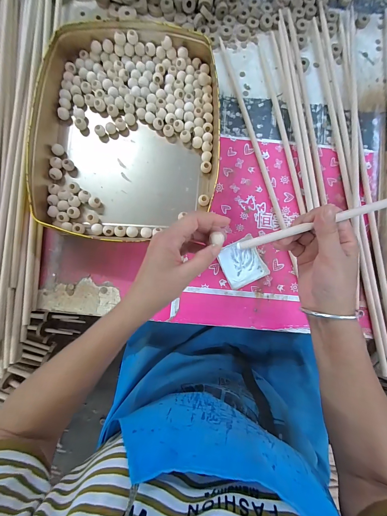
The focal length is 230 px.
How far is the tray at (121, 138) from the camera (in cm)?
40.3
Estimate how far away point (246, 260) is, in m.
0.403
